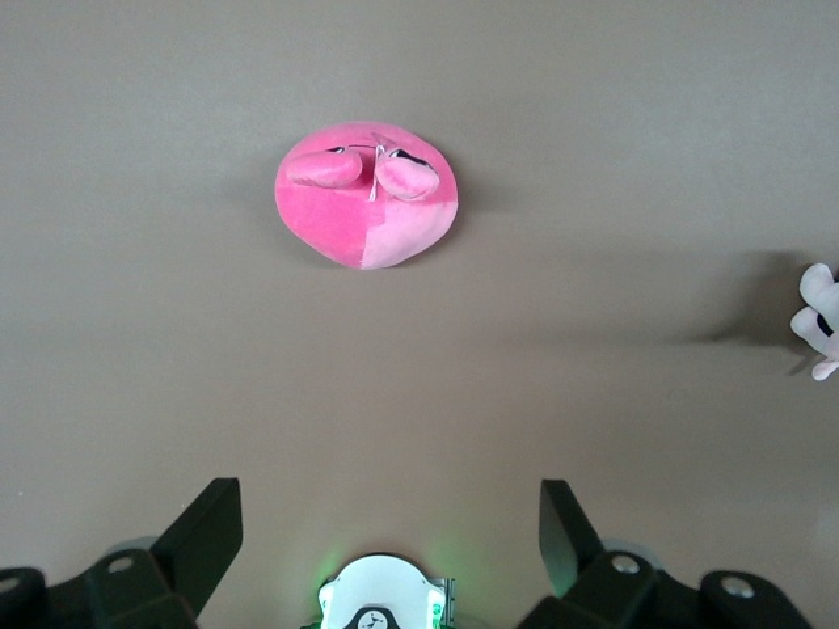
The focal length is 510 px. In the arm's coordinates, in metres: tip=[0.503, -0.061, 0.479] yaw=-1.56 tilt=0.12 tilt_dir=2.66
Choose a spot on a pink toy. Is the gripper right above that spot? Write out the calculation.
Pink toy: pixel (367, 216)
Going straight down, the gripper lands at: (436, 297)
Error right in the picture ≈ -0.057 m
Error up in the picture ≈ 0.097 m
Picture right, in the arm's axes = (cos(yaw), sin(yaw)) = (cos(-1.56), sin(-1.56)) = (0.011, -1.000)
Picture up, in the arm's axes = (-sin(yaw), cos(yaw)) = (1.000, 0.011)
Move = error right × picture right + error up × picture up = -0.057 × (0.011, -1.000) + 0.097 × (1.000, 0.011) = (0.096, 0.058) m
Goal = tip + move = (0.503, -0.061) + (0.096, 0.058) = (0.599, -0.003) m
Length of the move = √(0.096² + 0.058²) = 0.112 m
Lined up (within 0.02 m)? 0.112 ≥ 0.02, so no
